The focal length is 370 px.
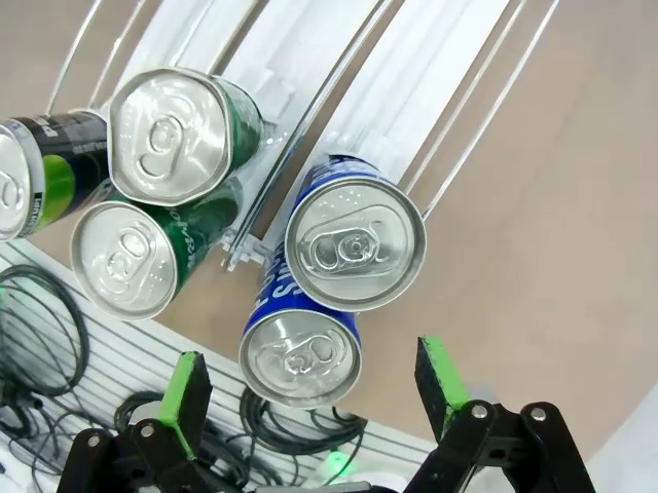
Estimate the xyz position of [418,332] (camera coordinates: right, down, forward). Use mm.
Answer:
(76, 65, 308)

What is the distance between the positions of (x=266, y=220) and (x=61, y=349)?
462 mm

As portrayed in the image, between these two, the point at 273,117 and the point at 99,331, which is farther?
the point at 99,331

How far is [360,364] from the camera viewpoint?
151 millimetres

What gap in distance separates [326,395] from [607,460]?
1.861 feet

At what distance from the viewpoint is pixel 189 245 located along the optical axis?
147mm

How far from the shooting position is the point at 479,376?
1.077 ft

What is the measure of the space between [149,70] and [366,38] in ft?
0.552

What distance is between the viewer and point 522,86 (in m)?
0.242

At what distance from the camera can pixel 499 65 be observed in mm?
237

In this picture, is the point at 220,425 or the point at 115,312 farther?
the point at 220,425

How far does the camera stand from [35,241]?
0.885ft

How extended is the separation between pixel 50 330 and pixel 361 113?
1.787ft

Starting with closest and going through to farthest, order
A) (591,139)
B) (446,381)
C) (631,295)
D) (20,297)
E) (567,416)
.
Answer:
(446,381) < (591,139) < (631,295) < (567,416) < (20,297)

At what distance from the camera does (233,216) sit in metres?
0.241

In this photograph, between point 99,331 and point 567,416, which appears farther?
point 99,331

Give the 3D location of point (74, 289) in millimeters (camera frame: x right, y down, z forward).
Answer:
(-359, 48, 442)

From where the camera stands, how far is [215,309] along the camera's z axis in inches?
11.69

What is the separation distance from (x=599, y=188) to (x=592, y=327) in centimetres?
14.6

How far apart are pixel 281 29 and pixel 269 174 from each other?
4.04 inches

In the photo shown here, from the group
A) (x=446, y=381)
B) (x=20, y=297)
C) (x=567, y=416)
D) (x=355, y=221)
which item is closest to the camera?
(x=446, y=381)

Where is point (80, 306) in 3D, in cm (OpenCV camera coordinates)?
(-35.7, 7.3, 45.2)

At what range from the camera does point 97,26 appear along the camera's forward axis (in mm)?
214
